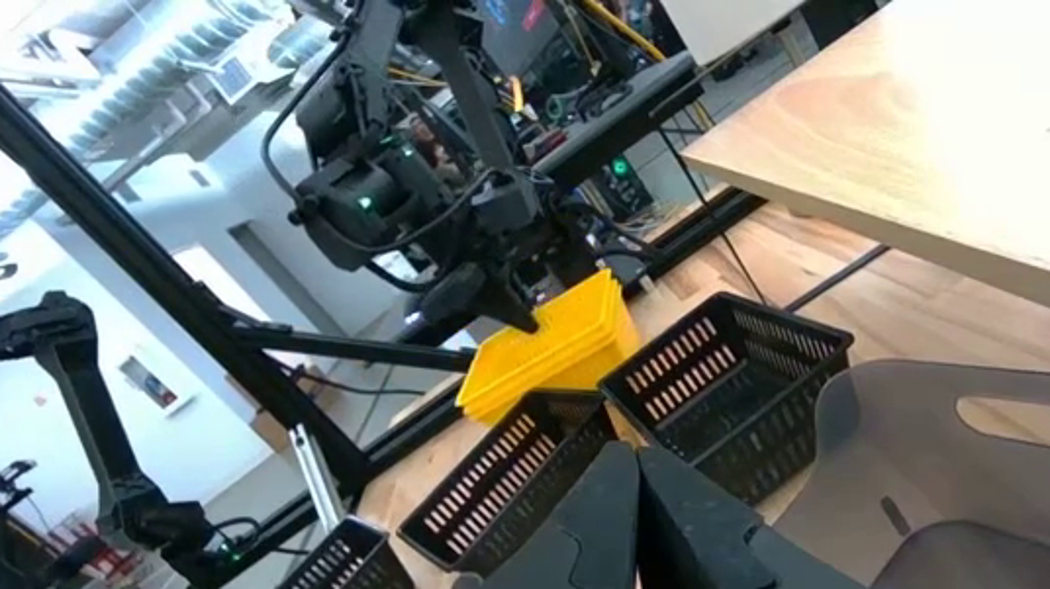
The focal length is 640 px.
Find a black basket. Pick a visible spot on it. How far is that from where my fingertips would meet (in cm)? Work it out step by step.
Where the fingertips would meet: pixel (640, 464), depth ≈ 10.9 cm
Black basket: pixel (486, 531), depth ≈ 40.9 cm
Ahead = object depth - fingertip depth = 40.9 - 10.9 = 30.0 cm
Right of the fingertips ≈ -7.0 cm
Down from the fingertips ≈ 9.4 cm
Straight-line distance = sqrt(ahead^2 + right^2 + down^2) = sqrt(30.0^2 + (-7.0)^2 + 9.4^2) = 32.2 cm
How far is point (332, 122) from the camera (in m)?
0.51
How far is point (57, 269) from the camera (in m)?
3.97
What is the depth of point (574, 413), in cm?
47.8
